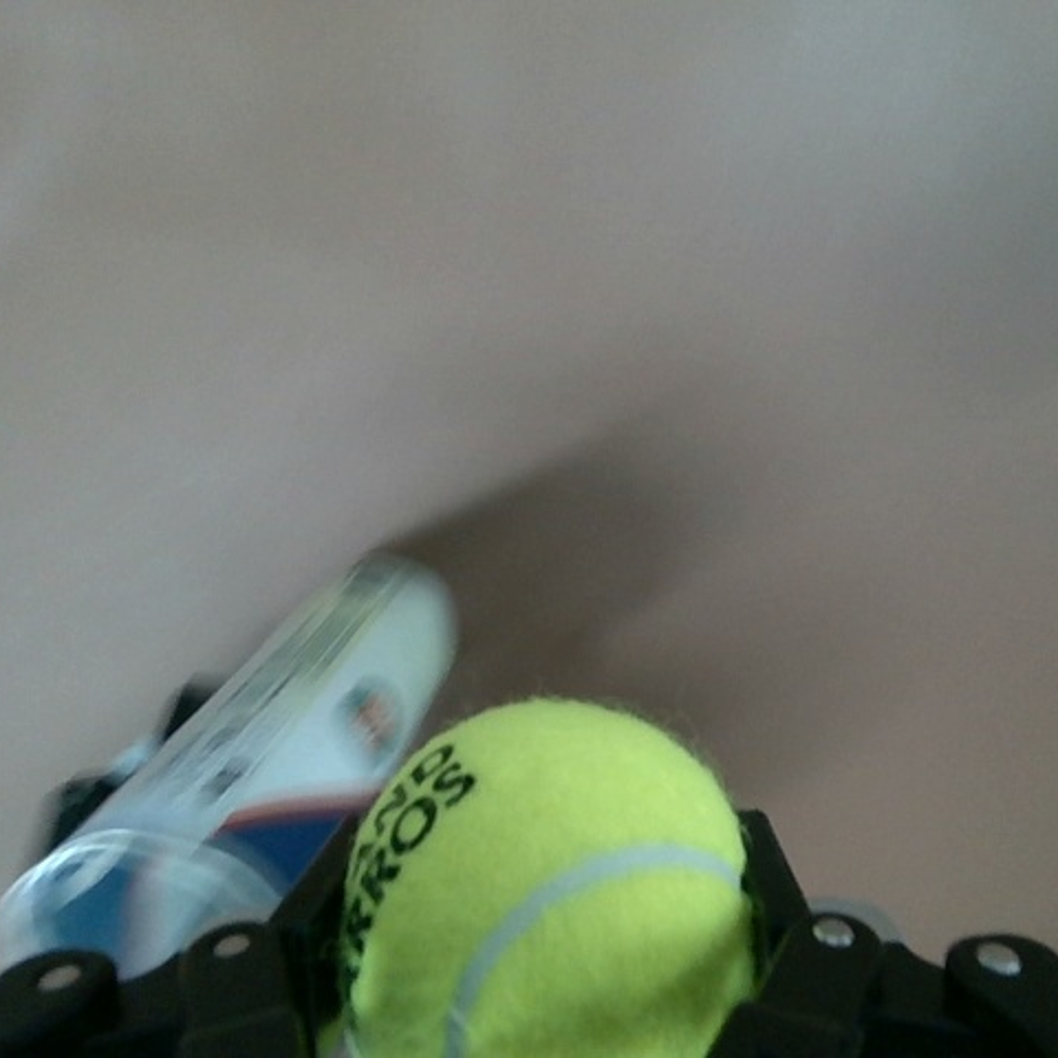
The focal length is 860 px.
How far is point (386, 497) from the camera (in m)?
0.401
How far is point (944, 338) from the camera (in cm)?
36.1
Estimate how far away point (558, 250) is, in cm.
36.0
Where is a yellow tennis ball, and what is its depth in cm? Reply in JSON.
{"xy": [549, 904], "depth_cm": 11.3}
